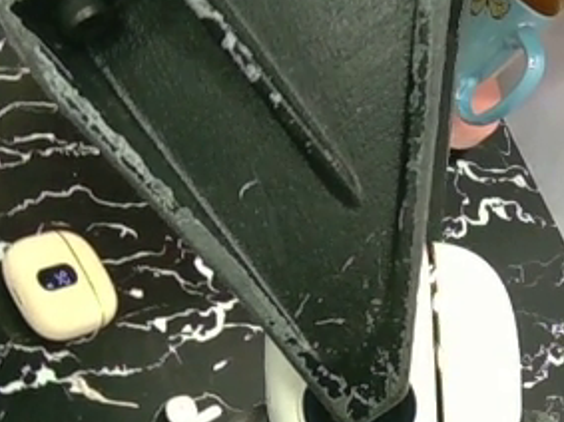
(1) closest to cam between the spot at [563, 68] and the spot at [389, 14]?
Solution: The spot at [389, 14].
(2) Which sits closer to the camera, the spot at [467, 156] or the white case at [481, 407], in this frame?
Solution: The white case at [481, 407].
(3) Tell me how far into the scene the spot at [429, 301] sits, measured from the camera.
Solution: 13cm.
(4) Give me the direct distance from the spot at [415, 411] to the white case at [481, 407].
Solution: 1cm.
